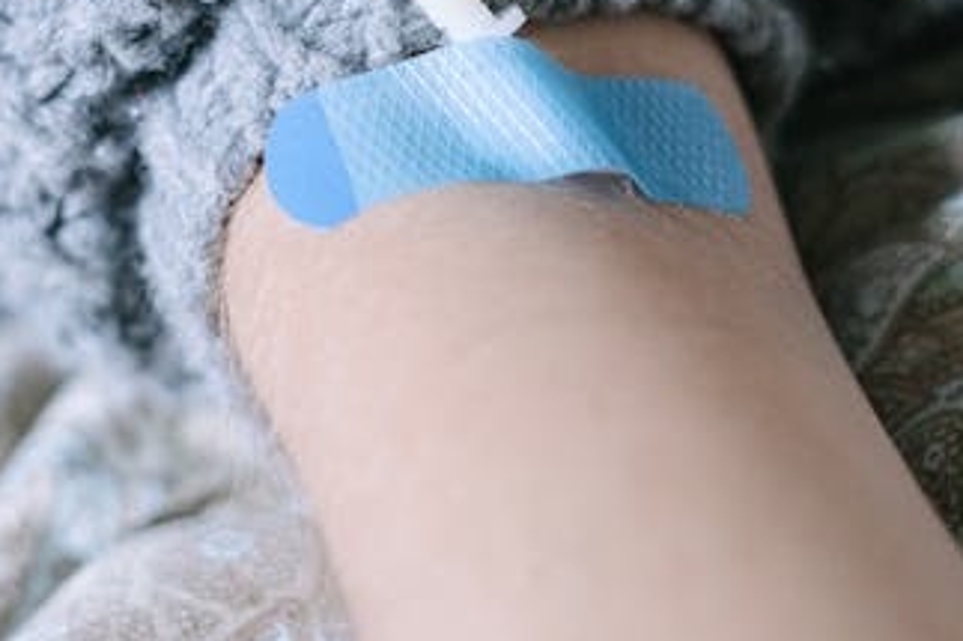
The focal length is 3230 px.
Before I pick it up, is the medical tape on arm wider than 3 centimeters? -> No.
